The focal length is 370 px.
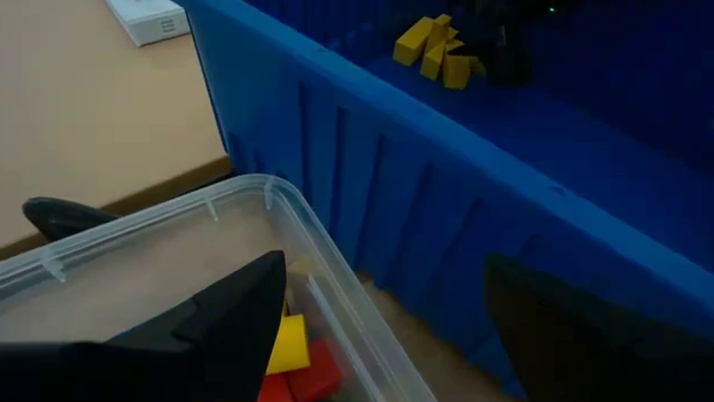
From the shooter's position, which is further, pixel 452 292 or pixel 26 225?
pixel 26 225

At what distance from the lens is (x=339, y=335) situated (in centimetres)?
20.4

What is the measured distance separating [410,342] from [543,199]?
21.0 cm

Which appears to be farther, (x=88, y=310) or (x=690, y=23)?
(x=690, y=23)

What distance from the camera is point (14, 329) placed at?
7.81 inches

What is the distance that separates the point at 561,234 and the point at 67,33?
0.781 metres

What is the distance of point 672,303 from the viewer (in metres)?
0.129

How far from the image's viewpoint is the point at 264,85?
245 millimetres

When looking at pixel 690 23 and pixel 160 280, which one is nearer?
pixel 160 280

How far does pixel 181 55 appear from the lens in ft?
1.916

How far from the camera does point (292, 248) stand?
238 mm

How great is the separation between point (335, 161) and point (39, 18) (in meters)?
0.718

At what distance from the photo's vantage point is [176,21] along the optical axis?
60.0 centimetres

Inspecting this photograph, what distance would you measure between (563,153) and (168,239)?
44.6 cm

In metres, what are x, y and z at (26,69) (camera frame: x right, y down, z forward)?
(-0.483, -0.192, 0.538)

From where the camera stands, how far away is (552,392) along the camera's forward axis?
0.253ft

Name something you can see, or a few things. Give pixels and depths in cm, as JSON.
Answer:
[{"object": "red block", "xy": [318, 377], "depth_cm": 22.7}]

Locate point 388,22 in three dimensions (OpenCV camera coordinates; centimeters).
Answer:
(4.4, -24.8, 51.7)
